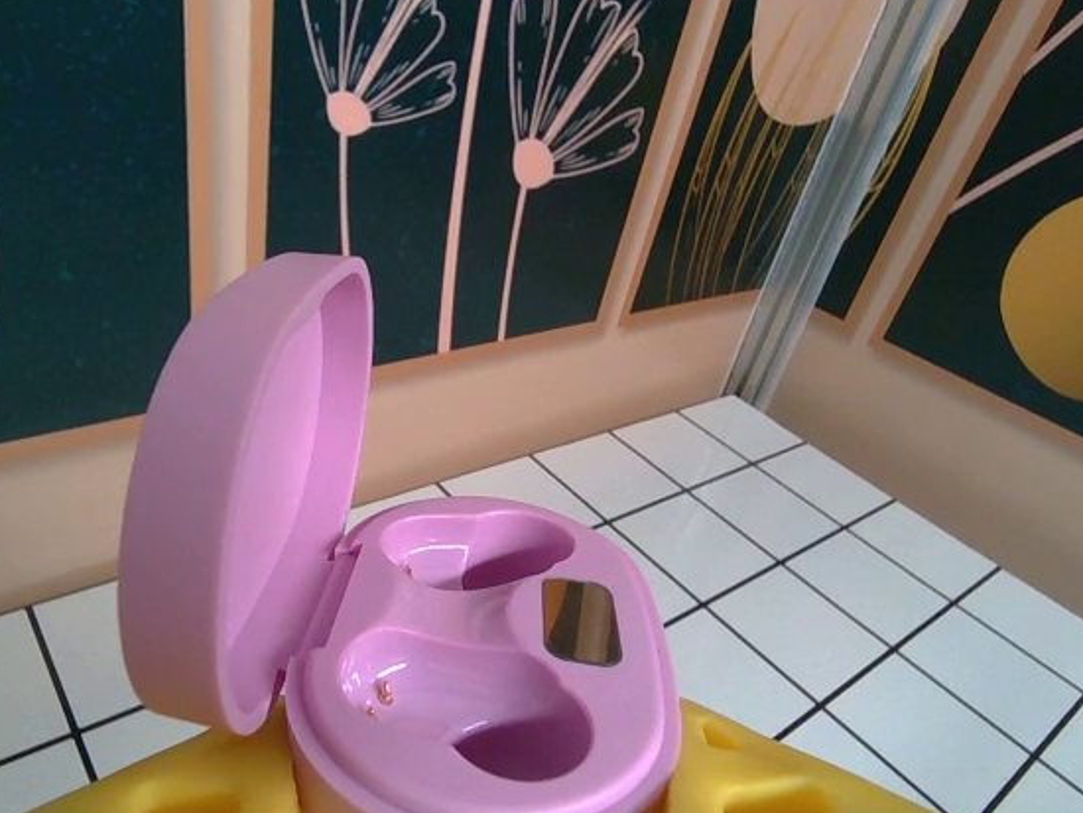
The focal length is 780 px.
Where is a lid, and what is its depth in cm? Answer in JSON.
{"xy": [209, 642], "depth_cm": 6.4}
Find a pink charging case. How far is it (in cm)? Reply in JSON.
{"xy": [467, 656], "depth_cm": 8.3}
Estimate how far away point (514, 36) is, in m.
0.456
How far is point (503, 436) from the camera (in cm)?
67.0
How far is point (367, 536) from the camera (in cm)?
10.0
